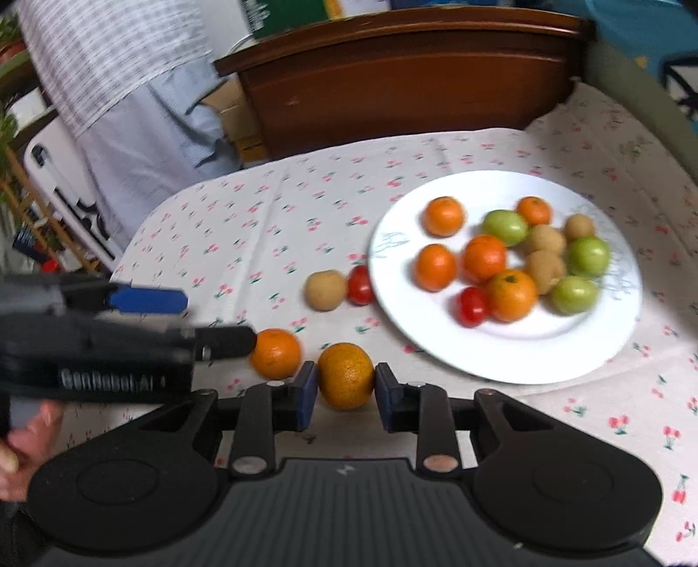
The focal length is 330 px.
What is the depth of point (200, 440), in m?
0.066
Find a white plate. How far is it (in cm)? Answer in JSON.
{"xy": [546, 347], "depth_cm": 15.8}
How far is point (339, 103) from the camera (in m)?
0.374
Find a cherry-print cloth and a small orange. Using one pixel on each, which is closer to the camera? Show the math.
Cherry-print cloth: at (241, 240), depth ≈ 30.6 cm
Small orange: at (435, 270), depth ≈ 19.3 cm
Depths: 19.3 < 30.6
Closer: small orange
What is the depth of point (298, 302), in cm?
23.8
